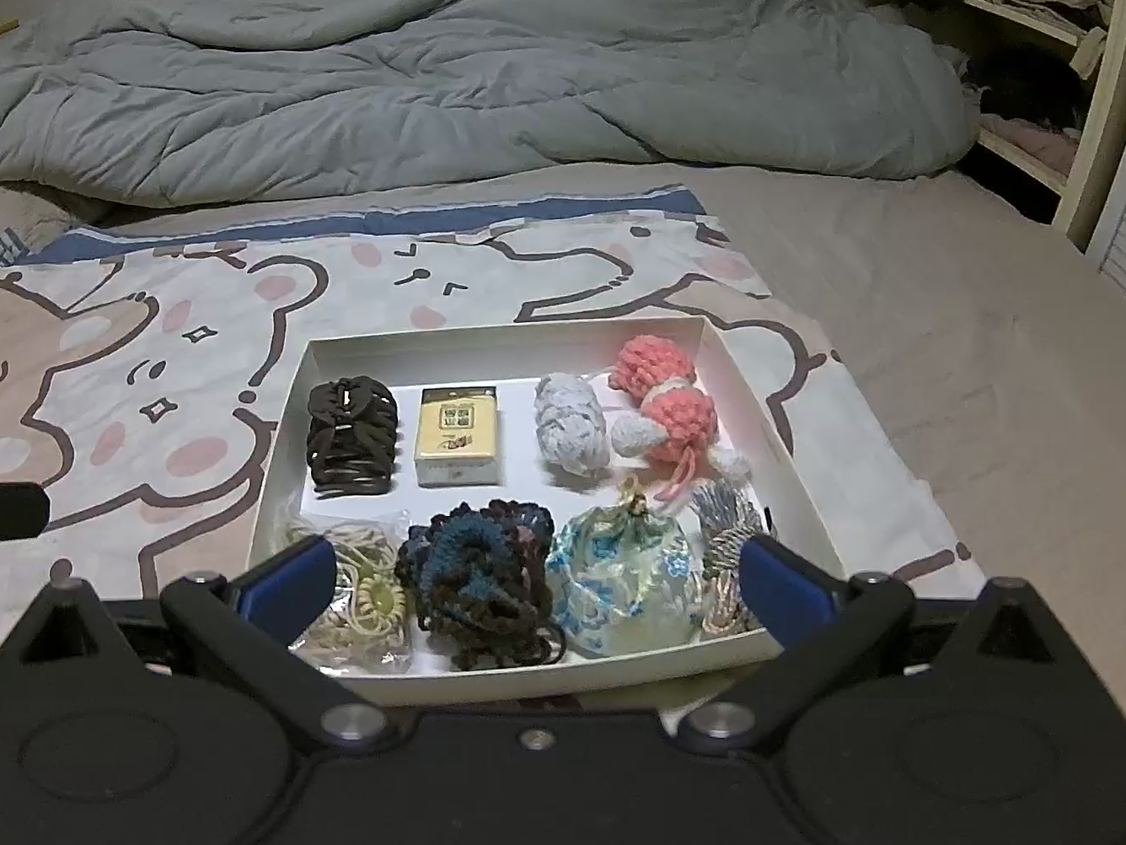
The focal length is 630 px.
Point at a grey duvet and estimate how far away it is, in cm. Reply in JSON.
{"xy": [175, 99], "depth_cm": 74.7}
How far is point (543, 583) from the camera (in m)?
0.317
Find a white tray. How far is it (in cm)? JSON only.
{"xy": [512, 357], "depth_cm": 48.7}
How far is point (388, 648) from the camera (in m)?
0.300
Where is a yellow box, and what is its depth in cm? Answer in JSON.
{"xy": [456, 426], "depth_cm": 41.5}
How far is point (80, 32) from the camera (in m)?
0.736
